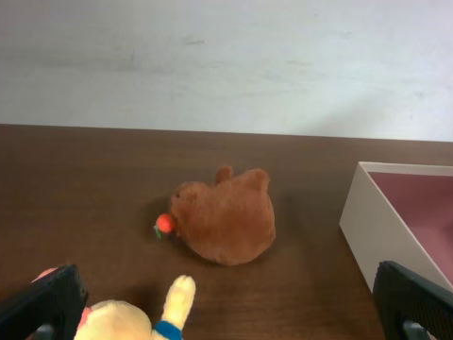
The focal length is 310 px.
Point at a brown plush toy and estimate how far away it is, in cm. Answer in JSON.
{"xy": [222, 217], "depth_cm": 29.8}
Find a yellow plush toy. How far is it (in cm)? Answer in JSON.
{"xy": [116, 321], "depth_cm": 19.8}
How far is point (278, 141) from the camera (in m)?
0.605
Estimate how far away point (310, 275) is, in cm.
31.9
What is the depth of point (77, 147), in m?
0.531
